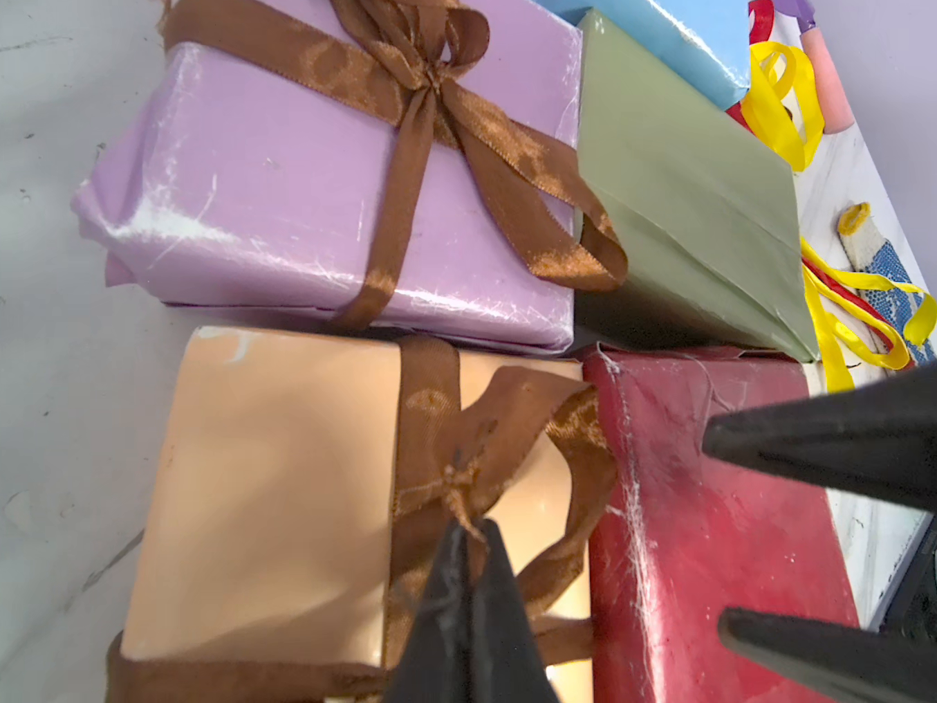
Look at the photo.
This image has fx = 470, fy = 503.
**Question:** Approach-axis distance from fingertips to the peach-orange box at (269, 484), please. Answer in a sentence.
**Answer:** The peach-orange box at (269, 484) lies ahead of the gripper tips, along the gripper axis, by 0.022m.

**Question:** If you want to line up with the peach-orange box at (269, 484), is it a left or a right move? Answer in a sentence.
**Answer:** In this image, the peach-orange box at (269, 484) sits on the gripper's left.

